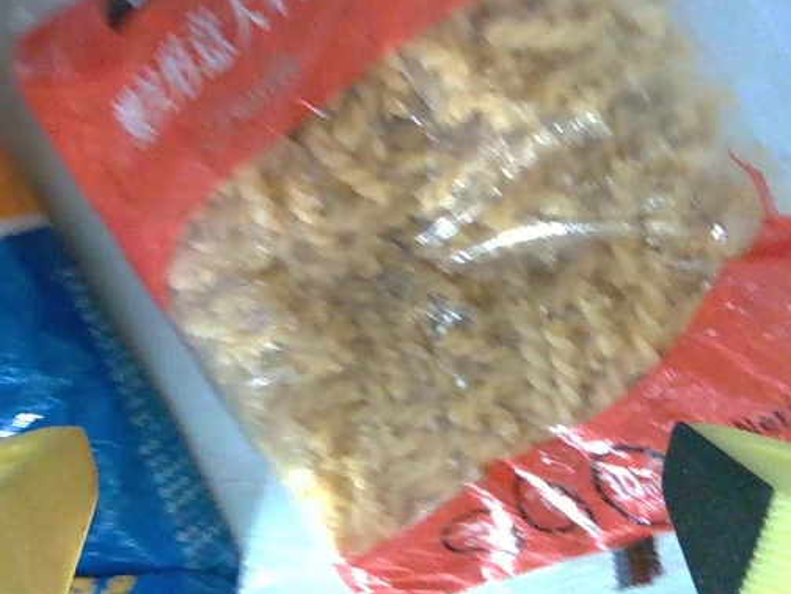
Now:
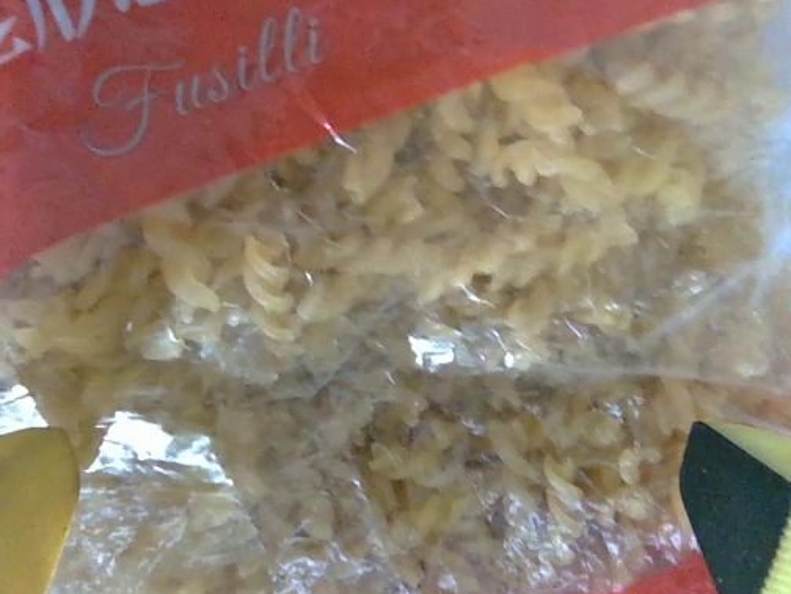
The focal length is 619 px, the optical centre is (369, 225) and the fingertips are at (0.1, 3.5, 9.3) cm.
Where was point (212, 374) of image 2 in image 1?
[295, 273]
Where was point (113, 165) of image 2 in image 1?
[217, 156]
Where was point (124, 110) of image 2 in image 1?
[218, 126]
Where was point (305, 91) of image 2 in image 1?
[295, 93]
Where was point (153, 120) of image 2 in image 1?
[230, 128]
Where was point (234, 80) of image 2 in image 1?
[262, 97]
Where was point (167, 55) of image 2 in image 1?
[231, 94]
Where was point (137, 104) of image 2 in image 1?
[223, 122]
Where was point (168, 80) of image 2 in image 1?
[234, 106]
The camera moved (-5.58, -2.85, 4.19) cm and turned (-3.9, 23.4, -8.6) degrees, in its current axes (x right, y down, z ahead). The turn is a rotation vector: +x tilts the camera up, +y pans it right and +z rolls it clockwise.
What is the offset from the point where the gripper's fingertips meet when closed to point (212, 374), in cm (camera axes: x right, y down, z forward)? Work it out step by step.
In image 1: (295, 273)
Lens distortion: small
Corrected for the turn = (295, 273) rotated by (3.9, -23.4, 8.6) degrees = (6, 200)
Disparity in x = 6 - 212 = -206 px
Pixels from centre = 6 - 369 = -363 px
Depth = (focal length * move right - pixels from centre * move ahead) / disparity = (619 * (-5.58) - (-363) * 4.19) / (-206) = (-3454.02 - (-1520.97)) / (-206) = -1933.05 / (-206) = 9.4 cm
Right of the camera = (x - centre x) * depth / focal length = (212 - 369) * 9.4 / 619 = -2.4 cm
Down from the camera = (y - centre y) * depth / focal length = (374 - 225) * 9.4 / 619 = 2.3 cm
Offset = (right, down, depth) - fingertips = (-2.4, 2.3, 9.4) - (0.1, 3.5, 9.3) = (-2.5, -1.2, 0.1) cm
Would the fingertips close on that exact spot? maybe
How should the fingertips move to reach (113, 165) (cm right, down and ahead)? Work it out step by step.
In image 1: (217, 156)
Lens distortion: small
Corrected for the turn = (217, 156) rotated by (3.9, -23.4, 8.6) degrees = (-84, 44)
Disparity in x = -84 - 113 = -197 px
Pixels from centre = -84 - 369 = -453 px
Depth = (focal length * move right - pixels from centre * move ahead) / disparity = (619 * (-5.58) - (-453) * 4.19) / (-197) = (-3454.02 - (-1898.07)) / (-197) = -1555.95 / (-197) = 7.9 cm
Right of the camera = (x - centre x) * depth / focal length = (113 - 369) * 7.9 / 619 = -3.3 cm
Down from the camera = (y - centre y) * depth / focal length = (165 - 225) * 7.9 / 619 = -0.8 cm
Offset = (right, down, depth) - fingertips = (-3.3, -0.8, 7.9) - (0.1, 3.5, 9.3) = (-3.4, -4.3, -1.4) cm
Would the fingertips close on that exact spot? no
